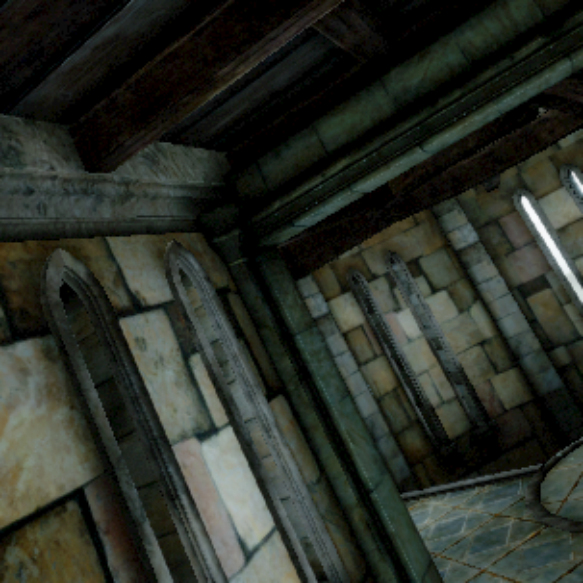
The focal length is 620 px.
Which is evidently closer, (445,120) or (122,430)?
(122,430)

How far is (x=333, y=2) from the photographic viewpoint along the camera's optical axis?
8.38 ft

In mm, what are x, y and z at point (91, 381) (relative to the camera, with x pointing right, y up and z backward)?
(-874, -376, -2655)

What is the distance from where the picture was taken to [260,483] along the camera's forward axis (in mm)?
3425

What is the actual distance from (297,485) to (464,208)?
958 centimetres

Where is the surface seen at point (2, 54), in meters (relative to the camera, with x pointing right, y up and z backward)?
(-1.16, 0.95, -2.27)

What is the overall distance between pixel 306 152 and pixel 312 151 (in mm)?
43

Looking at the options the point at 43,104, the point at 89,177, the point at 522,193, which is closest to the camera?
the point at 43,104

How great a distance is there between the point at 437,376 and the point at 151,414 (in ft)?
31.7

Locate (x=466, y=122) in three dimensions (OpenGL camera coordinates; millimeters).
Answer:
(1047, 1049, -3751)

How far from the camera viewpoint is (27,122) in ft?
9.16

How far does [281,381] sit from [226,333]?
0.58 m

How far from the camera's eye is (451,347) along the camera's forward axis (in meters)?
12.0

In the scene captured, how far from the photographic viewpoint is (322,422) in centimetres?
416

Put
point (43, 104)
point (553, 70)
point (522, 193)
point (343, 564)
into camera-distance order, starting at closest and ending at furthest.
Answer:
point (43, 104) → point (553, 70) → point (343, 564) → point (522, 193)

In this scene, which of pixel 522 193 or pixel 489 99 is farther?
pixel 522 193

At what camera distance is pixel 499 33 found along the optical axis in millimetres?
3521

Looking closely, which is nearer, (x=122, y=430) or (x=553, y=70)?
(x=122, y=430)

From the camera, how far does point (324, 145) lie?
13.2 ft

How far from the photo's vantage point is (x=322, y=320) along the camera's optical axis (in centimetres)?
1101

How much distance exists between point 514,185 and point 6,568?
456 inches

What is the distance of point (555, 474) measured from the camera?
8620 mm

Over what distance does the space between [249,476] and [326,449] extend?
826 mm
